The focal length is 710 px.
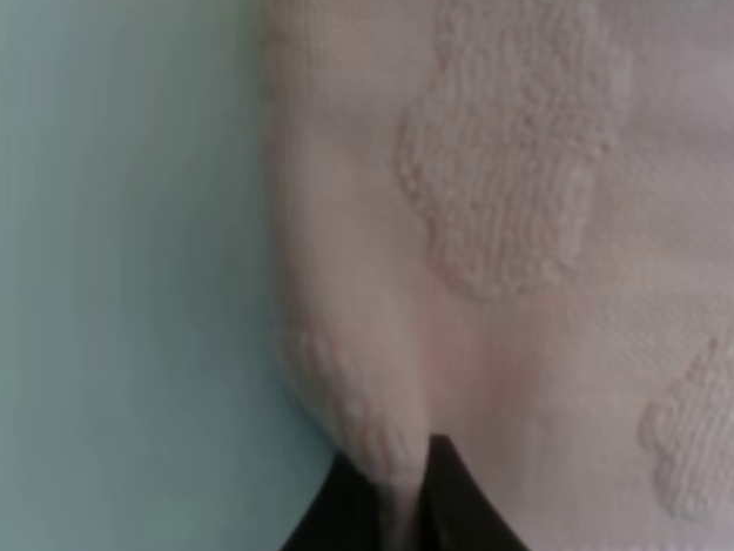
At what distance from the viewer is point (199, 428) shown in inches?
4.60

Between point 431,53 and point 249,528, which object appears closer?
point 431,53

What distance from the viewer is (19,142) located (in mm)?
103

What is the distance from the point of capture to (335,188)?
97 mm

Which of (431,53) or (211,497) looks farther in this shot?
(211,497)

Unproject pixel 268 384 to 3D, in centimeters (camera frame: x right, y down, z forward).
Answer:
(-1.6, 1.8, 11.4)

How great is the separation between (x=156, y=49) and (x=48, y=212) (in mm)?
29

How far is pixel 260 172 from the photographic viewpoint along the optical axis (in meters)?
0.103

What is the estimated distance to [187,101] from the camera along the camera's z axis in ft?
0.334

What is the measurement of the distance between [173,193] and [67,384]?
3.6 centimetres

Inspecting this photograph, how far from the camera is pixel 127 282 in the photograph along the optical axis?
0.360 feet

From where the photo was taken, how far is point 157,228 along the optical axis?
0.352ft

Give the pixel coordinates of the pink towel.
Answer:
[558, 289]

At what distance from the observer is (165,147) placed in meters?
0.104

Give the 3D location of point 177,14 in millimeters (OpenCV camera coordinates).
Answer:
(-26, -36, 99)

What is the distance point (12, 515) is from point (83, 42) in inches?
3.10

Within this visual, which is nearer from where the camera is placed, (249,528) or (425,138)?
(425,138)

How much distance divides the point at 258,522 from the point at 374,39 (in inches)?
3.19
